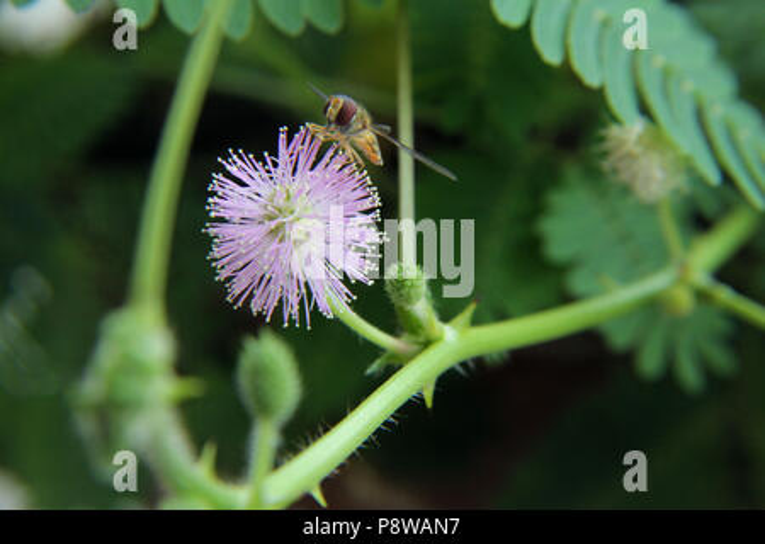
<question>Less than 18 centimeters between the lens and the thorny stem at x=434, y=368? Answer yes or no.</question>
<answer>yes</answer>
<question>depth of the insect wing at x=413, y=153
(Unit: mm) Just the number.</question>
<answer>105</answer>
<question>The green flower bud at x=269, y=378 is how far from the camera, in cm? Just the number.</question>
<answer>10.9</answer>
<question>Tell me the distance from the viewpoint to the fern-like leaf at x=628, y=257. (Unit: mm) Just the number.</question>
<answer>147</answer>
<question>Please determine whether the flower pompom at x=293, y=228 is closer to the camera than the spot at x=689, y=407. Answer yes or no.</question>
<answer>yes</answer>
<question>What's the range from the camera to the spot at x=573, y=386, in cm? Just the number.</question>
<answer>17.8</answer>
